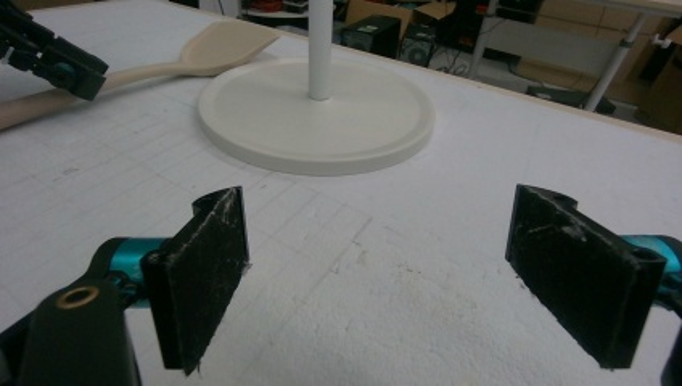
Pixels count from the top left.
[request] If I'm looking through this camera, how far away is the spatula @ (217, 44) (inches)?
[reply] 15.3 inches
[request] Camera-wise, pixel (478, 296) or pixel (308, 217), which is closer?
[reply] pixel (478, 296)
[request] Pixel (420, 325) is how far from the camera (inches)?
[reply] 6.3 inches
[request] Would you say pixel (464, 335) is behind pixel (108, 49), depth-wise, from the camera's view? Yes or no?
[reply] no
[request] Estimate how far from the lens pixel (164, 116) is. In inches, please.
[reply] 11.5 inches
